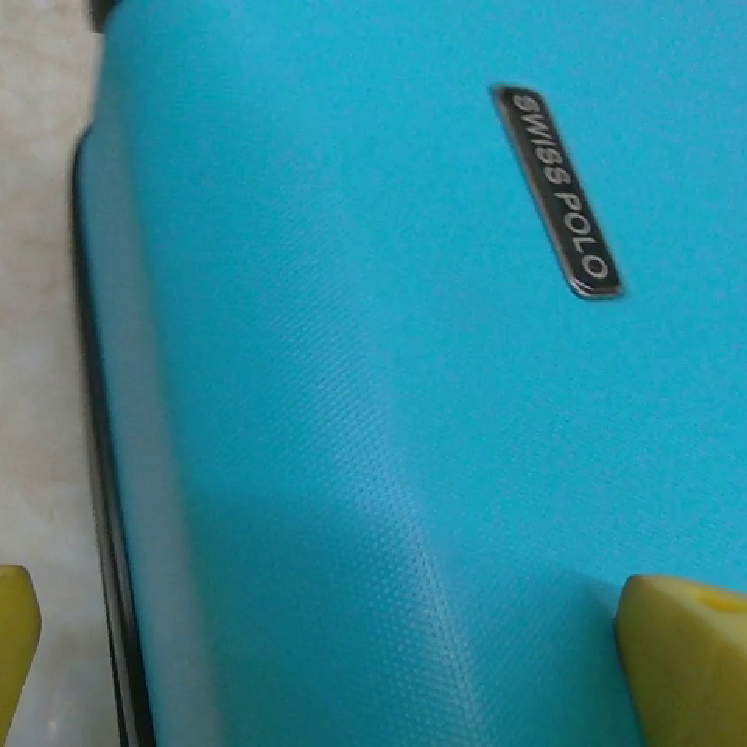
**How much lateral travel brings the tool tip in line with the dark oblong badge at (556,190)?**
Right by 2.1 inches.

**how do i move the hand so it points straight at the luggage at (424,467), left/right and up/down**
Right by 0.6 inches, then up by 0.6 inches.

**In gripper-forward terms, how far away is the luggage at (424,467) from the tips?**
Roughly 0.5 inches.

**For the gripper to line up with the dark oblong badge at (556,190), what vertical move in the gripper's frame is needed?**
Up by 1.9 inches.

